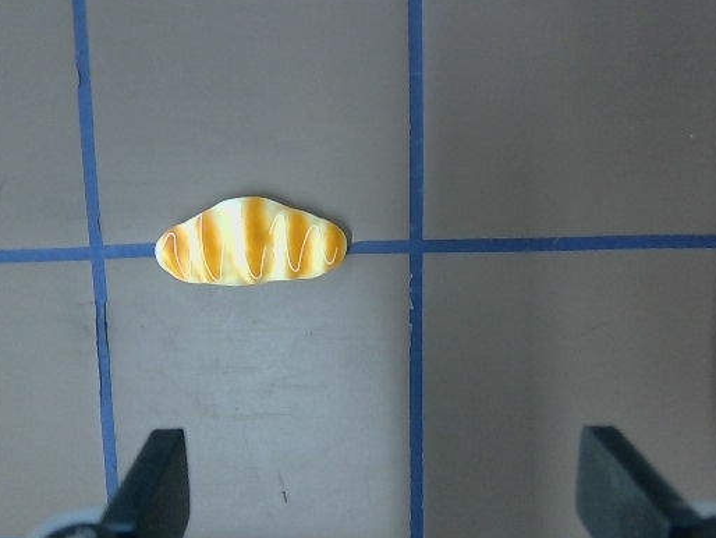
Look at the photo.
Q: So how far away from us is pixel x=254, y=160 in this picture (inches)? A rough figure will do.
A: 19
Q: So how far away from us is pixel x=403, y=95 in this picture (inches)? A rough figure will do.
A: 18
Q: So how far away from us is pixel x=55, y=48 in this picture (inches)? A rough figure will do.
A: 18
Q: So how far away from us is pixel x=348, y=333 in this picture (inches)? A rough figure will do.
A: 19
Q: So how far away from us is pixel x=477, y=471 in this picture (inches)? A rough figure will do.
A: 20
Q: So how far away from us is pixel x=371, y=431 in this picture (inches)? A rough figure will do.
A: 19
